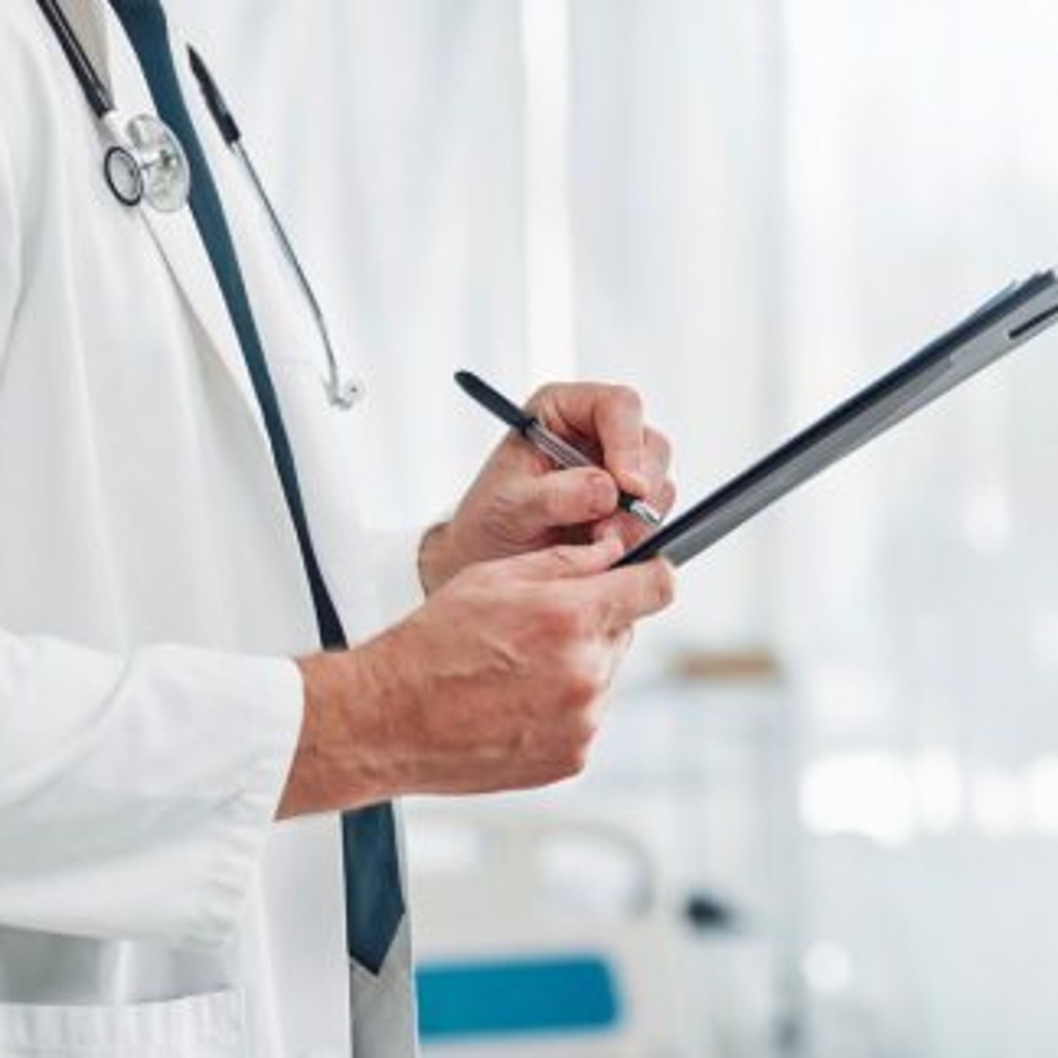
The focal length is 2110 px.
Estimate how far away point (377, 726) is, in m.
0.811
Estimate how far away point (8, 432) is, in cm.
84.5
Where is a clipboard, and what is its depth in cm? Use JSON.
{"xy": [866, 416], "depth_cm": 87.2}
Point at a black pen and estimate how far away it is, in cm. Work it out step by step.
Position in the image: (546, 442)
Edge pixels: (458, 373), (657, 524)
Size in pixels = sqrt((657 - 458)^2 + (524 - 373)^2) = 250 px
Physical size: about 12.8 cm
Depth = focal length * physical size / size in pixels = 2110 * 12.8 / 250 = 108.0 cm
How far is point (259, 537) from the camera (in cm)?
93.5
